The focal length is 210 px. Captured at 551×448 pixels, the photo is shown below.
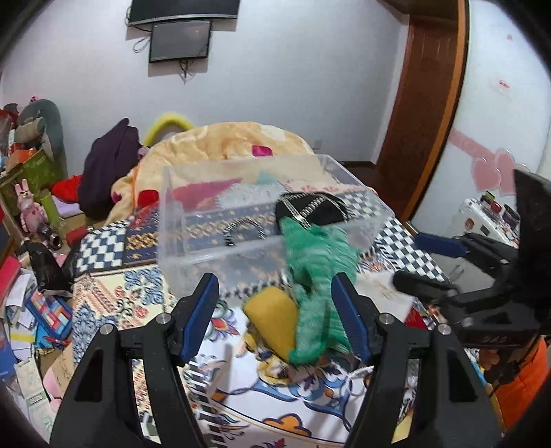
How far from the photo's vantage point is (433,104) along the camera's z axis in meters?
1.347

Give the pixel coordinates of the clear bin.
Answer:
(193,241)

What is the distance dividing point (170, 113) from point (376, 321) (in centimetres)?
159.3

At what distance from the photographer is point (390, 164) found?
2.069 metres

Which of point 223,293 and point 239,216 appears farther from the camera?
point 239,216

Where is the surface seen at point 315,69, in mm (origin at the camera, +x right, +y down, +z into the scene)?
(324, -1246, 1381)

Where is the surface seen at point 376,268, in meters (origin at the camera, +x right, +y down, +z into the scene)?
(0.137, 0.063, 0.260)

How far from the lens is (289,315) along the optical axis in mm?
141

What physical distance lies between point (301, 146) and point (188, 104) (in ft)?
3.083

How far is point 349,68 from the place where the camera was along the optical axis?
1.456m

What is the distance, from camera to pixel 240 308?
20.2 centimetres

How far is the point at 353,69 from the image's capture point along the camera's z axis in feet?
4.819

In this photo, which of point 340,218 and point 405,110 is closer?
point 340,218

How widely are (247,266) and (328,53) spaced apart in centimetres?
188.3

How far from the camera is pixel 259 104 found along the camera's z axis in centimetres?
144.1

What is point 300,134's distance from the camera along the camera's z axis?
1750 mm

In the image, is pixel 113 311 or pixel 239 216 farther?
pixel 239 216

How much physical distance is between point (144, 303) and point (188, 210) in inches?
6.08
